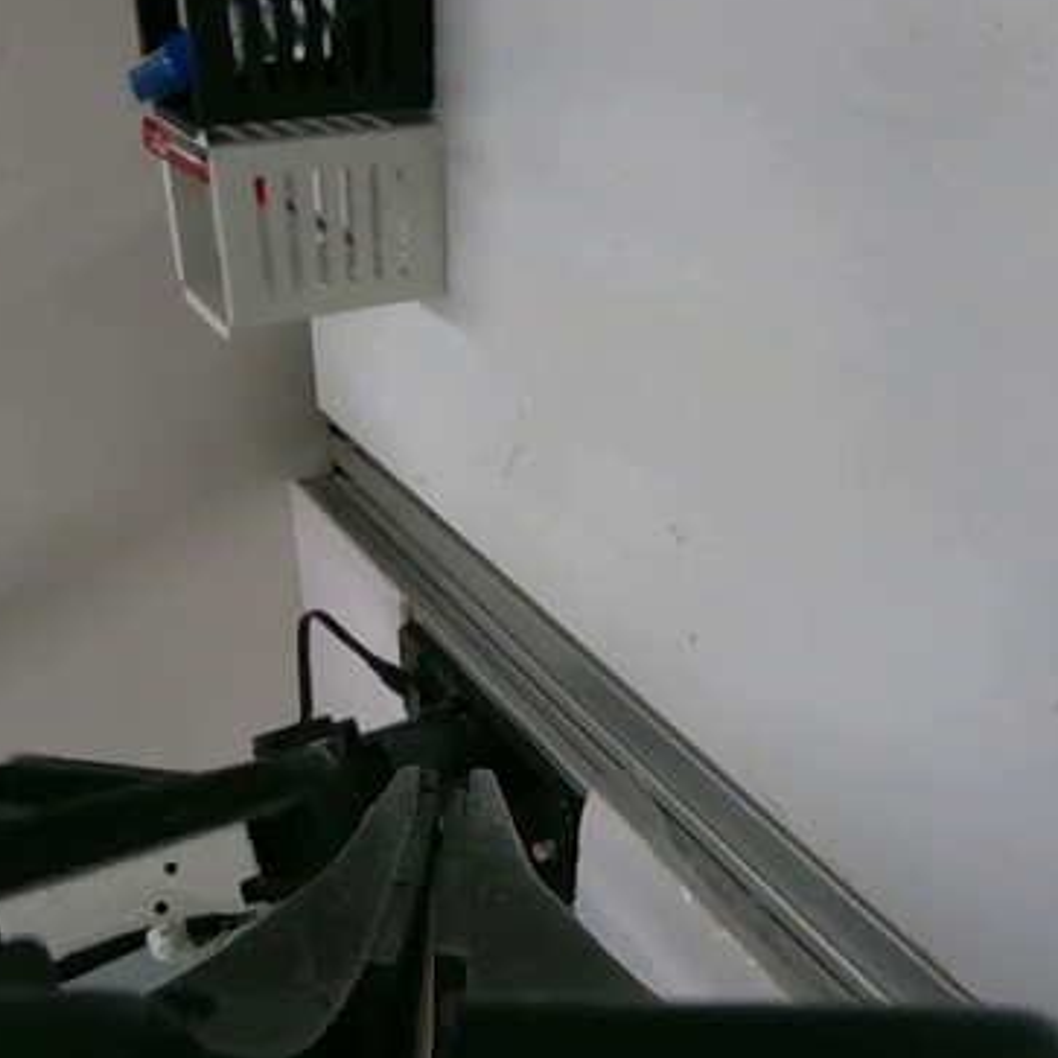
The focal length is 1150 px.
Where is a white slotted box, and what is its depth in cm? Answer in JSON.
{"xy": [301, 217], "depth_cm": 48.8}
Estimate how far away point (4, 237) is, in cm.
66.3
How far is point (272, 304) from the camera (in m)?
0.500
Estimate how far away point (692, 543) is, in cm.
41.6
